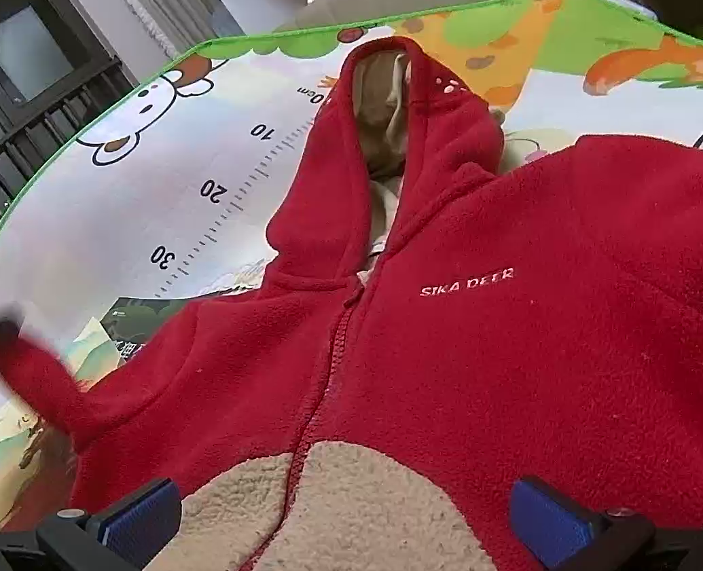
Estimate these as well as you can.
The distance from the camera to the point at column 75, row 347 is 51.4 centimeters.
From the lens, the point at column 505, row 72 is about 57.5 centimeters away.
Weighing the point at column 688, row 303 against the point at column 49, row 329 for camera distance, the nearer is the point at column 688, row 303.
